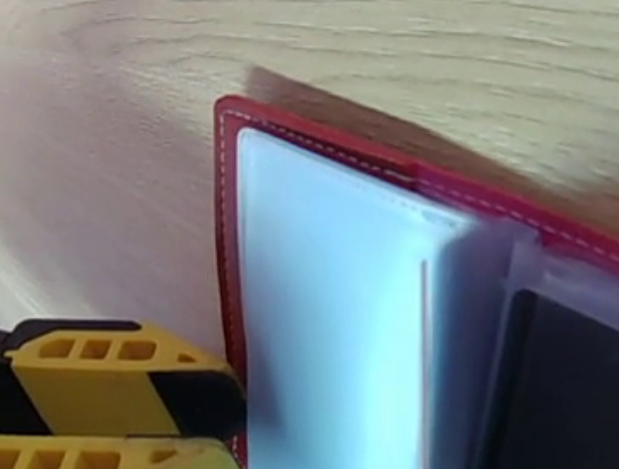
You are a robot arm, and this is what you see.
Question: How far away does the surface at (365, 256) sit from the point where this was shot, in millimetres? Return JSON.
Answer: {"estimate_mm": 122}

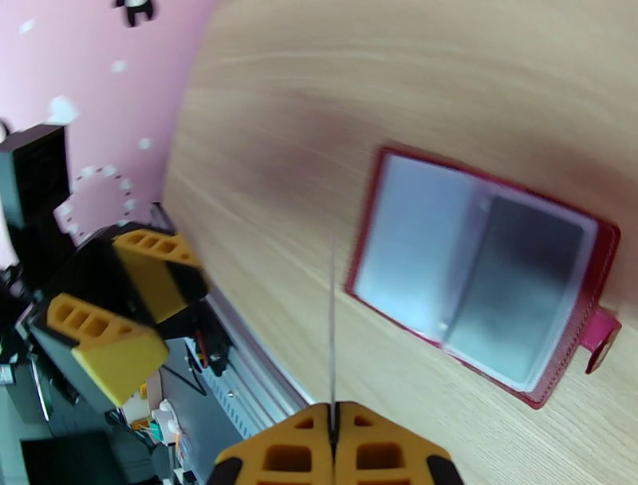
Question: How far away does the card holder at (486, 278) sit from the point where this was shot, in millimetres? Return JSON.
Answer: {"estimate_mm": 161}

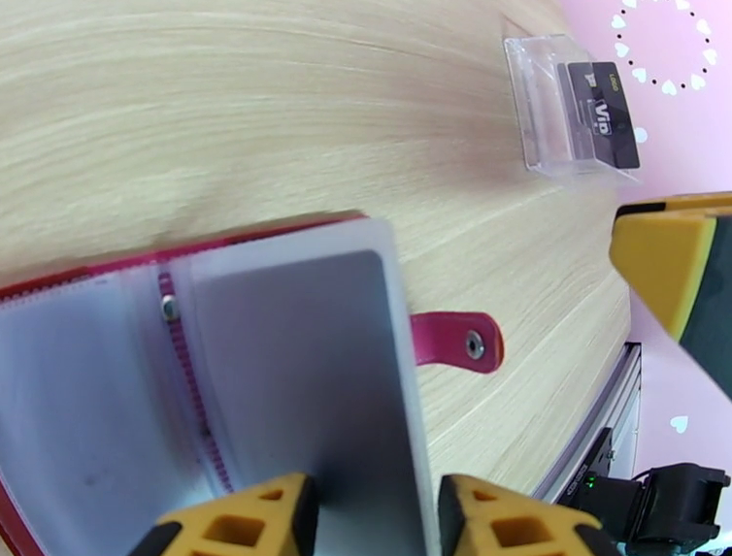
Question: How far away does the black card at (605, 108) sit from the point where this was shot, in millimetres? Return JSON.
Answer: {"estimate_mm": 246}

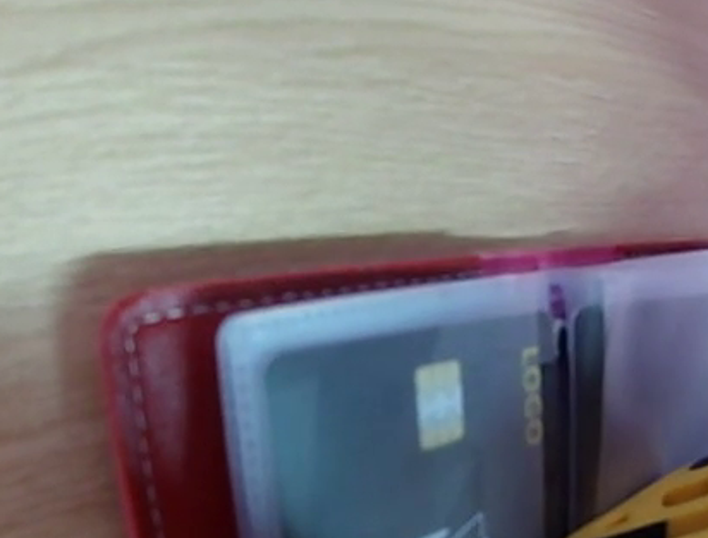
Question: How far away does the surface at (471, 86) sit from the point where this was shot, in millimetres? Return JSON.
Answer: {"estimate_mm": 119}

